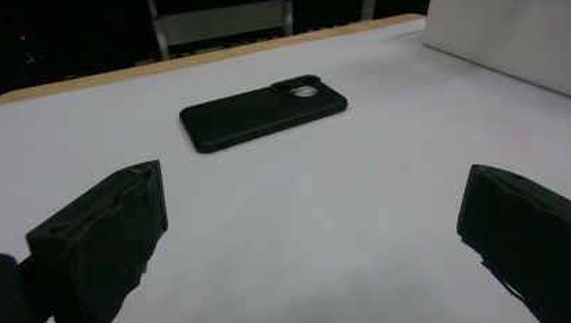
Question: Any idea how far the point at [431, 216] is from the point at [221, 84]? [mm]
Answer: About 276 mm

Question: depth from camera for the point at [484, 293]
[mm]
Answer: About 165 mm

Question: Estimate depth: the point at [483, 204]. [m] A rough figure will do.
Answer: About 0.08 m

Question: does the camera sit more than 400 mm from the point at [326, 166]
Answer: Nope

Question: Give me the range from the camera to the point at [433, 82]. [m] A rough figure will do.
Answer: About 0.37 m

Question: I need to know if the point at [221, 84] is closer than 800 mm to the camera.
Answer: Yep

